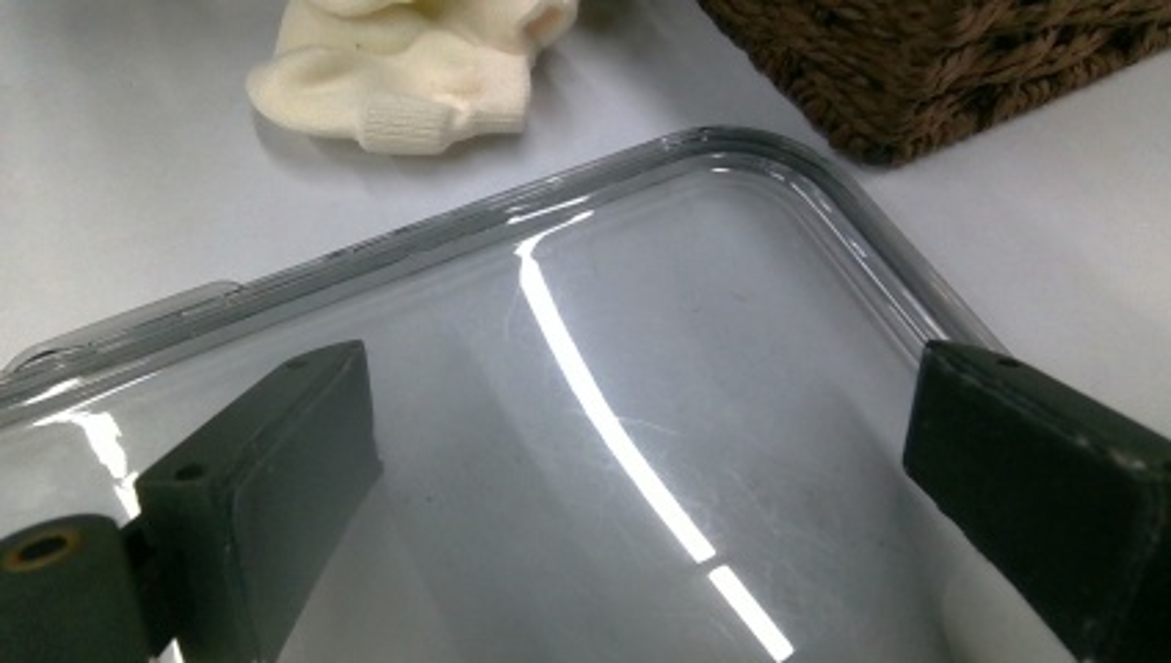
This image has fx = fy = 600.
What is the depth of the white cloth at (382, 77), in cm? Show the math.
Actual span: about 6.7 cm
Opposite edges: (249, 77), (528, 77)
Span in the image = 528 - 249 = 279 px
Depth = focal length * actual span / span in the image = 600 * 6.7 / 279 = 14.4 cm
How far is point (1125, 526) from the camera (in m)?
0.06
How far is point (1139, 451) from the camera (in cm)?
5.6
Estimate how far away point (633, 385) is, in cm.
11.2
